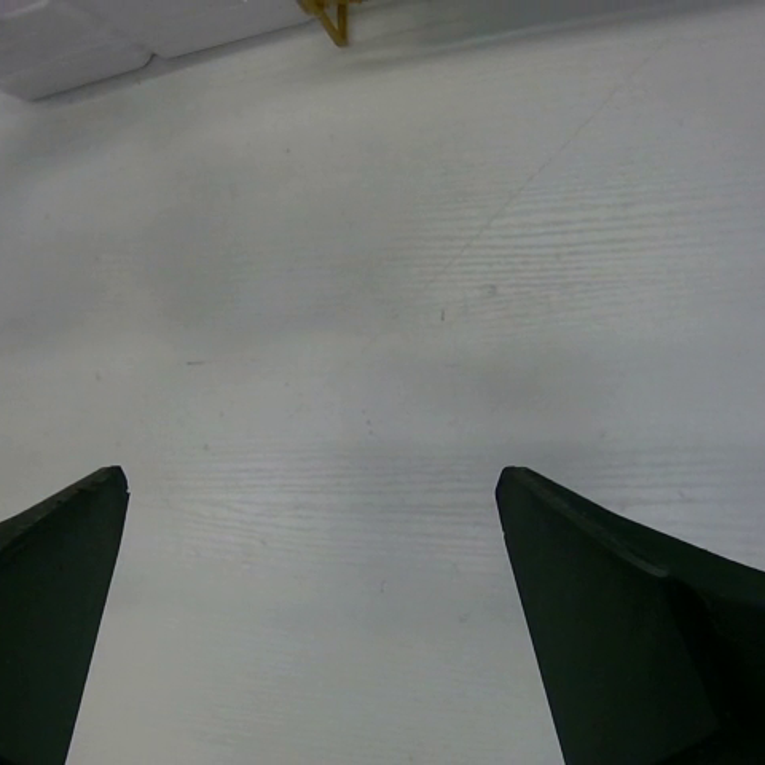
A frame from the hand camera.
Are the jaws located right of the white compartmented organizer near x=43, y=48 in this frame?
[A] No [B] Yes
B
Say the robot moves its gripper 0.1 m forward in the direction it's pointing. Would the fingertips end up short of where they'd be level with the white compartmented organizer near x=43, y=48?
[A] Yes [B] No
A
